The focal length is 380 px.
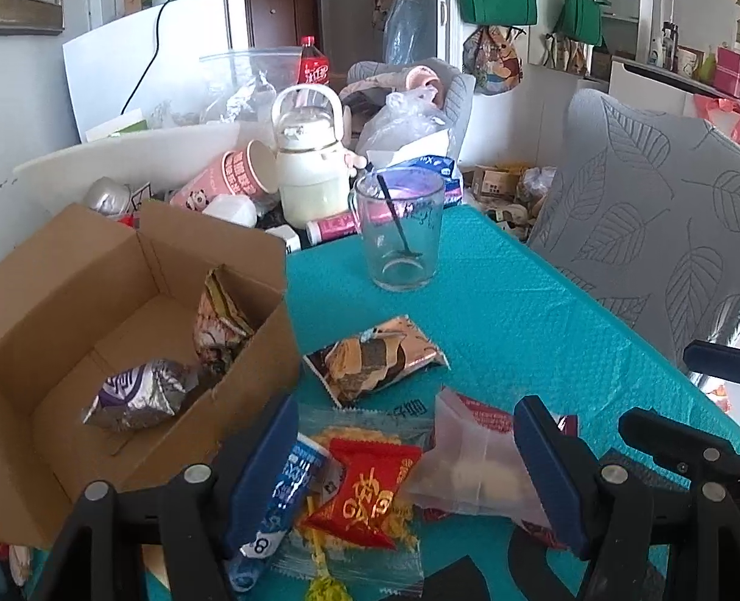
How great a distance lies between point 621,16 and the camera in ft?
7.371

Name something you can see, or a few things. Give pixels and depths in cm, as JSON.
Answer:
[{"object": "small red foil snack packet", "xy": [368, 492], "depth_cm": 17.2}, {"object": "open brown cardboard box", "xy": [118, 316], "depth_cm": 35.2}]

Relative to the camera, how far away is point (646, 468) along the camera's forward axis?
7.97 inches

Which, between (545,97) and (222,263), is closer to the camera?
(222,263)

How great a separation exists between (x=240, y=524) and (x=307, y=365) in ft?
0.812

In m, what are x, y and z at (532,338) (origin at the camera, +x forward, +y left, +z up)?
(0.319, -0.148, -0.035)

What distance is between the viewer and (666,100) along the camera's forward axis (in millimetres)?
970

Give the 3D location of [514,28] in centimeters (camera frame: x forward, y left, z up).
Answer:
(153.7, -75.6, 149.8)

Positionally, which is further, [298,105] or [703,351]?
[298,105]

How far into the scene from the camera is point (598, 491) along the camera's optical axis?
0.065 metres

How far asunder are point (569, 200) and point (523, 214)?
1.309 metres

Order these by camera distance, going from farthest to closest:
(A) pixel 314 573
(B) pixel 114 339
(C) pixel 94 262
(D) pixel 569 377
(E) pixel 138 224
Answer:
1. (E) pixel 138 224
2. (B) pixel 114 339
3. (C) pixel 94 262
4. (D) pixel 569 377
5. (A) pixel 314 573

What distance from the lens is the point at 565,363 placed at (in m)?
0.291

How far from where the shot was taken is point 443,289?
38.3cm

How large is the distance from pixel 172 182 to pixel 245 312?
1.295 feet

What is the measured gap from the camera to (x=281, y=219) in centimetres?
54.6

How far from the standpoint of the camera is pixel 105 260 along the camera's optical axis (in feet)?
1.046
